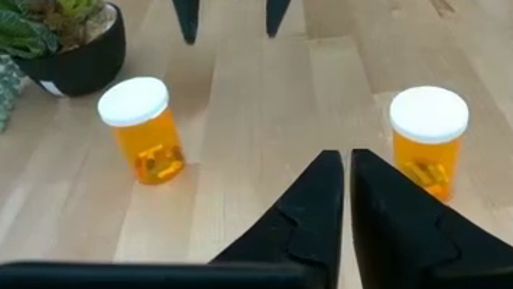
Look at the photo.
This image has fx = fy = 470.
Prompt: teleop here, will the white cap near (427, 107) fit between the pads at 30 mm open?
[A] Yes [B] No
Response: B

